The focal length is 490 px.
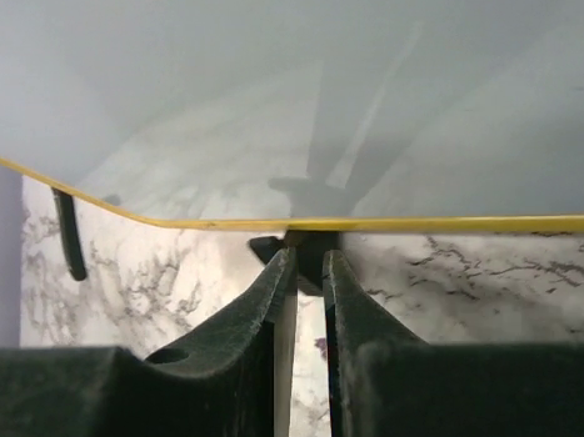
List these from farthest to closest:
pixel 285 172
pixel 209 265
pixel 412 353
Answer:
1. pixel 209 265
2. pixel 285 172
3. pixel 412 353

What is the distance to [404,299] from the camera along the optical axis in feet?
0.51

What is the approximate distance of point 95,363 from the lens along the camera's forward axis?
0.04 m

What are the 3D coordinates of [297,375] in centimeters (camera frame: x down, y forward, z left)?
(6.2, 19.8, -0.2)

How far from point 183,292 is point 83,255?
17.5cm

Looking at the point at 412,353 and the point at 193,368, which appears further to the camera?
the point at 193,368

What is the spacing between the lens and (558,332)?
0.12 m

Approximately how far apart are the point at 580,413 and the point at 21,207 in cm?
68.3

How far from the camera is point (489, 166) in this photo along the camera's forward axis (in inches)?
2.55

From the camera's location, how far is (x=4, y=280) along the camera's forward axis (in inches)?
24.22

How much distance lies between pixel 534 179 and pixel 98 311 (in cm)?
37.4

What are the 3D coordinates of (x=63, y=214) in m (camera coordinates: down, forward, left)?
(-0.004, 0.424, 0.191)

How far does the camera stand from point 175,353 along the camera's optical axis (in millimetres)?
79

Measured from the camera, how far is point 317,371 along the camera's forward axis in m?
0.19

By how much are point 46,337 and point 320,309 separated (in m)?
0.41

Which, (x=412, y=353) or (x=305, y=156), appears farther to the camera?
(x=305, y=156)

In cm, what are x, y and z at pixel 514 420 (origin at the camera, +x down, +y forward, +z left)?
(1.3, 3.1, -1.5)

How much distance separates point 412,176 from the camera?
7.6cm

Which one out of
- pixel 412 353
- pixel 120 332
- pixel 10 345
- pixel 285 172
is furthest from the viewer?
pixel 10 345

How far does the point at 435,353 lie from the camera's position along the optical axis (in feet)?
0.11

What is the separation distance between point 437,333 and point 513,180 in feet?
0.29

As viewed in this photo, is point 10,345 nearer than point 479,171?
No

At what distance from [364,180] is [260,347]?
0.122ft
